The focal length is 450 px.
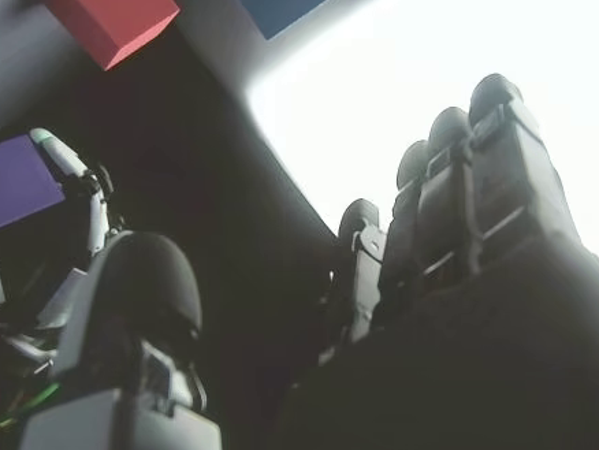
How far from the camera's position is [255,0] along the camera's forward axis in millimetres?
262

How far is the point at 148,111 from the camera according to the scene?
31.14 inches

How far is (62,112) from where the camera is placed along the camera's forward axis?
0.809 m

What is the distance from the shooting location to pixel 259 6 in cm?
26.3
